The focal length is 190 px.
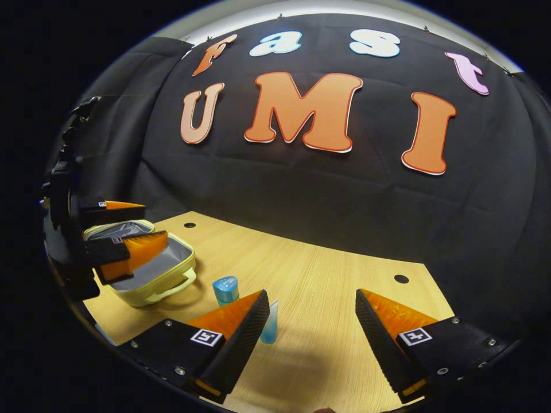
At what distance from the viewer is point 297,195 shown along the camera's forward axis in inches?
23.71

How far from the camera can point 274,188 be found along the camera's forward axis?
2.064 feet

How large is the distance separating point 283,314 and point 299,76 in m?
0.770

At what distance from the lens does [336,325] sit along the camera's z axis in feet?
0.960

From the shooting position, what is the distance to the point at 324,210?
0.581m

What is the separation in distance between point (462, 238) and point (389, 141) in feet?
1.572

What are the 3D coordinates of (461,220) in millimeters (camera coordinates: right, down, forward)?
(612, 49, 372)

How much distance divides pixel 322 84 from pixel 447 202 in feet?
1.934

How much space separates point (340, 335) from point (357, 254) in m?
0.383

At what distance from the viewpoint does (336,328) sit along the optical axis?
284 mm

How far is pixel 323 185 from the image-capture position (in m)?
0.553

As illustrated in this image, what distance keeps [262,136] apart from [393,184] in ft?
1.495

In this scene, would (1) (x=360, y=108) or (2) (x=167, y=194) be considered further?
(2) (x=167, y=194)

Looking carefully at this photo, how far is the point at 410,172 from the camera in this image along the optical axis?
0.424 meters

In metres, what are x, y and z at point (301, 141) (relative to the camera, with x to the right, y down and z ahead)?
(0.074, -0.228, 0.533)

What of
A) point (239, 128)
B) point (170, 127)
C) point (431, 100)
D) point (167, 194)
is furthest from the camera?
point (167, 194)

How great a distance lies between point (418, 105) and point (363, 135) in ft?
0.749

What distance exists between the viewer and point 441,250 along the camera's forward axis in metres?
0.436

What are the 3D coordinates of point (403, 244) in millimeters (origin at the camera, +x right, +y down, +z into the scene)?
(429, 147, 502)

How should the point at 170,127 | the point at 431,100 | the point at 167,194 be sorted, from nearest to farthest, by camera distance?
the point at 431,100
the point at 170,127
the point at 167,194

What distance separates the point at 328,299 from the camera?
378 mm

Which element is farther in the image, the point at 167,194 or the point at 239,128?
the point at 167,194

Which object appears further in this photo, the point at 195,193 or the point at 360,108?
the point at 195,193
